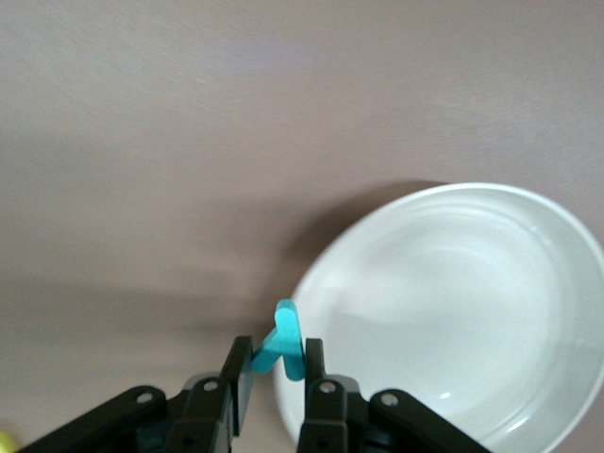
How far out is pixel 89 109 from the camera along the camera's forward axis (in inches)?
6.96

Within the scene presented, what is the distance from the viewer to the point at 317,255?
0.21 metres

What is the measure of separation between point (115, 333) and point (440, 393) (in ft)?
0.66

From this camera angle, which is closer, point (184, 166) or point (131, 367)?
point (184, 166)

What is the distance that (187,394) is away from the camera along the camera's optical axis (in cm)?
12.0

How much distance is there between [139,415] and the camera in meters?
0.10

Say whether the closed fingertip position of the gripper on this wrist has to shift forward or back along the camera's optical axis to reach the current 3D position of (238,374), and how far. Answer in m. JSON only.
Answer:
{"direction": "back", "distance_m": 0.034}

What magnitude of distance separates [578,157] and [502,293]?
3.61 inches

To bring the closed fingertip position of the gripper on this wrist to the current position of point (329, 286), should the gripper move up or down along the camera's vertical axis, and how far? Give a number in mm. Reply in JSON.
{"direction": "up", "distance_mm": 28}

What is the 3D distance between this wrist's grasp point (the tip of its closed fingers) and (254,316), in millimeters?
51

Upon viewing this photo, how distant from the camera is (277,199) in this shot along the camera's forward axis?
0.648 ft

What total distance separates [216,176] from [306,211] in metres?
0.05

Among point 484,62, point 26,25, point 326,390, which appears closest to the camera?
point 326,390

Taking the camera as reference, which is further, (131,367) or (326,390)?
(131,367)

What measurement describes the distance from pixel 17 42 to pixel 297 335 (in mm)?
184

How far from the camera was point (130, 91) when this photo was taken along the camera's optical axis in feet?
0.58

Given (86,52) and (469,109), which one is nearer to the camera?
(86,52)

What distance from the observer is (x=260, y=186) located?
195mm

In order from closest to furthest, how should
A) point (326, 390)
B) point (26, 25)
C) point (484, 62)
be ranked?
point (326, 390)
point (26, 25)
point (484, 62)

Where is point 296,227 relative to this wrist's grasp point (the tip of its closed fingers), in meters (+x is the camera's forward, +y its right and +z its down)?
(0.038, 0.007, -0.060)

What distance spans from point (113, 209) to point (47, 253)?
0.04 metres

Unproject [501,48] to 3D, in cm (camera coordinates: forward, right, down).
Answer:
(19.4, 10.6, -9.6)

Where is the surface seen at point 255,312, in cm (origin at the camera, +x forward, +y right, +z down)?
(21.0, -2.8, 4.9)

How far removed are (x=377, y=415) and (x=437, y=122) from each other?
154 millimetres

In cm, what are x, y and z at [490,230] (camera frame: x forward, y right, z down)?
(20.5, 10.5, 0.2)

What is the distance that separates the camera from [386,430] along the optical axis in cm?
10.2

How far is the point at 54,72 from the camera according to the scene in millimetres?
171
